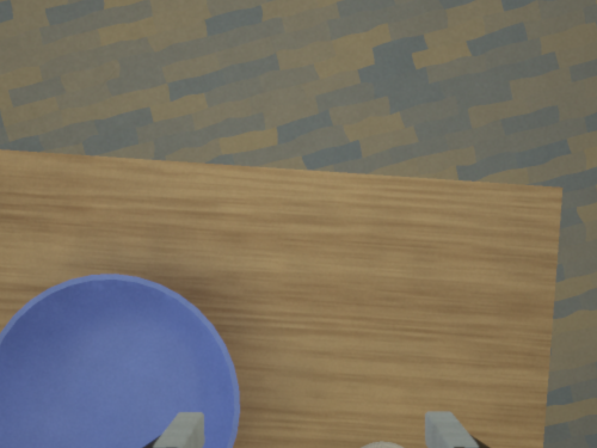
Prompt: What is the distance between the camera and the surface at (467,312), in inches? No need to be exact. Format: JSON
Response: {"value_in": 10}

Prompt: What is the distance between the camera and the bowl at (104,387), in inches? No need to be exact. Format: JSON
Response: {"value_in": 10}

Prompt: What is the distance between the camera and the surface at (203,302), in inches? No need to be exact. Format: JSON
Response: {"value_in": 10}

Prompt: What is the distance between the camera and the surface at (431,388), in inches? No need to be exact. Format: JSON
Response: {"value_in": 10}

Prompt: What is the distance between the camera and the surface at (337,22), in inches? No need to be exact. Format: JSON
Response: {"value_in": 11}

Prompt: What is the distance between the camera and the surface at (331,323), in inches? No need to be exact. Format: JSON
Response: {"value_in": 10}

